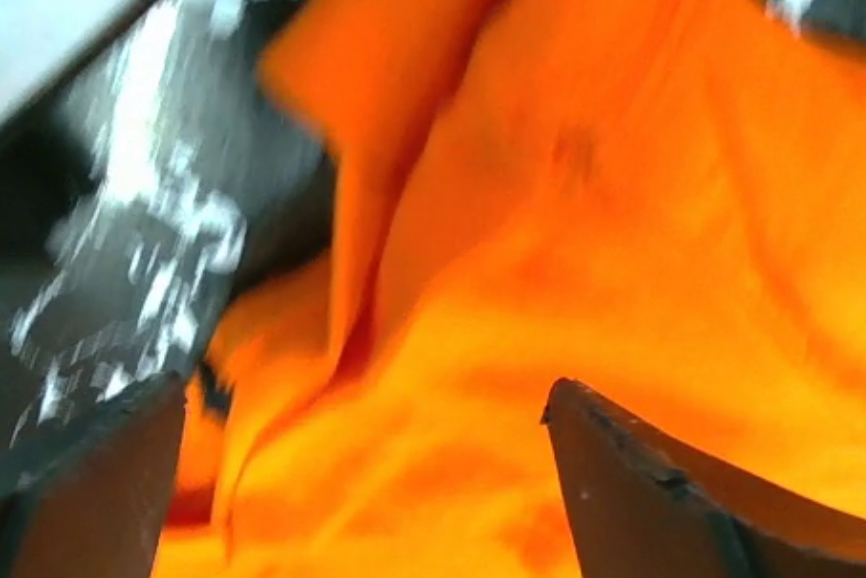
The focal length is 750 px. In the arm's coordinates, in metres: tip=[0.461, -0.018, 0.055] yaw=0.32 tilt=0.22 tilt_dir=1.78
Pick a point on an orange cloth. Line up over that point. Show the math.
Orange cloth: at (673, 203)
Spot straight below the gripper: (367, 389)
Gap right in the image ≈ 0.063 m
Gap up in the image ≈ 0.028 m
Image right, in the arm's axes = (cos(yaw), sin(yaw)) = (cos(0.32), sin(0.32)) = (0.949, 0.315)
Image up, in the arm's axes = (-sin(yaw), cos(yaw)) = (-0.315, 0.949)
Move = gap right · image right + gap up · image up = 0.063 · (0.949, 0.315) + 0.028 · (-0.315, 0.949) = (0.051, 0.046) m
Target = tip + move = (0.461, -0.018) + (0.051, 0.046) = (0.512, 0.028) m
Distance to move = √(0.051² + 0.046²) = 0.069 m
Lined up already (within 0.02 m)? 0.069 ≥ 0.02, so no
